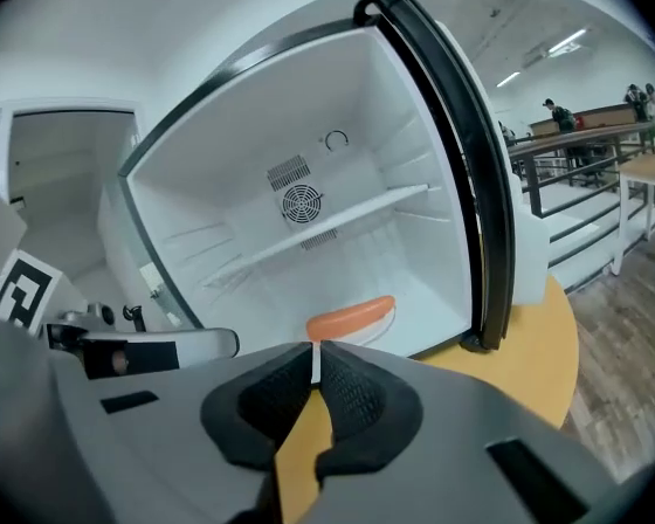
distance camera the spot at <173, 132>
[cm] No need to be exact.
13
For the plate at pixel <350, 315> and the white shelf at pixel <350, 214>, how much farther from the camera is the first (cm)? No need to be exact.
10
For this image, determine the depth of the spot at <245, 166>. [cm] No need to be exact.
32
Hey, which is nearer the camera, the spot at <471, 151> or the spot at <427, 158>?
spot at <471, 151>
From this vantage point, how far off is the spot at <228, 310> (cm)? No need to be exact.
28
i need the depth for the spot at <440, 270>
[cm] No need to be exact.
26
